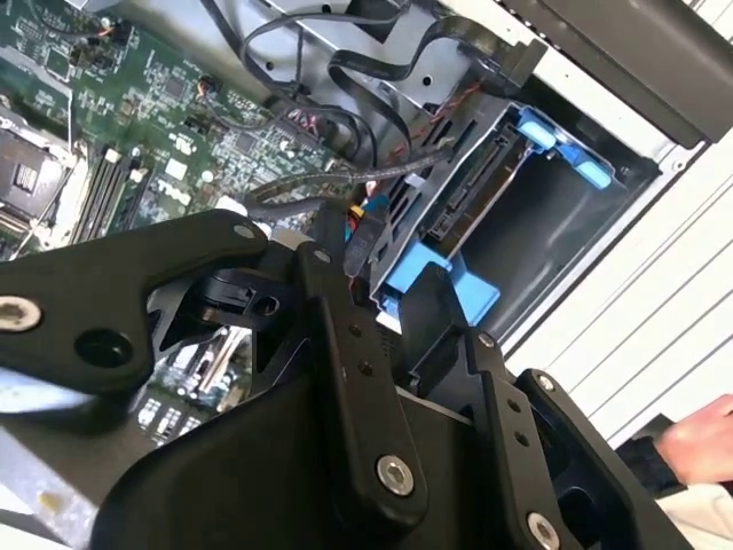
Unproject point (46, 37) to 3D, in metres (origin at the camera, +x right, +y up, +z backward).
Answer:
(-0.219, 0.162, -0.308)

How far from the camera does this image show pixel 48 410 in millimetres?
62

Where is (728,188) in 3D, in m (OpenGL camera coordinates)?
(0.278, 0.065, -0.343)

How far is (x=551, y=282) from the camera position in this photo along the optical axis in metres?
0.218

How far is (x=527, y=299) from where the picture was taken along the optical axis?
0.229 meters

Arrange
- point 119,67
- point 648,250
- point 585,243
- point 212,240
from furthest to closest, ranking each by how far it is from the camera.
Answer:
point 648,250, point 119,67, point 585,243, point 212,240

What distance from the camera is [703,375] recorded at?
427 millimetres

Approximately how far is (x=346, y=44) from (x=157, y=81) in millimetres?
164

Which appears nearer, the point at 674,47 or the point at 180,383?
the point at 674,47

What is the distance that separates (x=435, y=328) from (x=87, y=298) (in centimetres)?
9.0

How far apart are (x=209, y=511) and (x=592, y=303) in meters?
0.401

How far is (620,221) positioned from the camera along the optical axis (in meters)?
0.197

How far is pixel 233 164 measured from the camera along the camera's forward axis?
342 mm

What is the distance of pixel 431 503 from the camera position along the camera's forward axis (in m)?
0.072

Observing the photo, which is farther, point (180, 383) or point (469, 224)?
point (180, 383)

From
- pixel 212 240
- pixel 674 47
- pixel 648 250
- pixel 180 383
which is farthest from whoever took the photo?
pixel 180 383

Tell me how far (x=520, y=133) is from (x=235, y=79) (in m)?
0.220

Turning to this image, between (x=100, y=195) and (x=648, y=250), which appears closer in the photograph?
(x=100, y=195)

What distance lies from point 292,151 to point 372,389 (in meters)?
0.284

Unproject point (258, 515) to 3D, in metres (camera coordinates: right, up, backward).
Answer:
(-0.014, -0.032, -0.059)

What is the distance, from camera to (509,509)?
70mm

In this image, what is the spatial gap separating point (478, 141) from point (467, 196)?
0.083 ft

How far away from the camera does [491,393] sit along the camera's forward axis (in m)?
0.097
